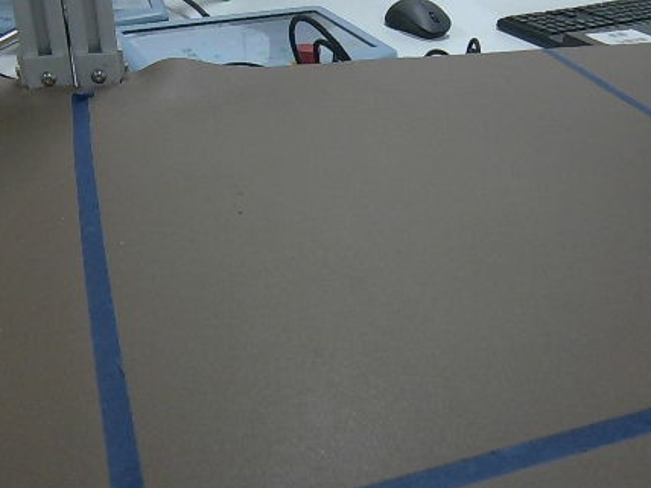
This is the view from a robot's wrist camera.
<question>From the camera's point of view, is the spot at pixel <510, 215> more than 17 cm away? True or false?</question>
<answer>True.</answer>
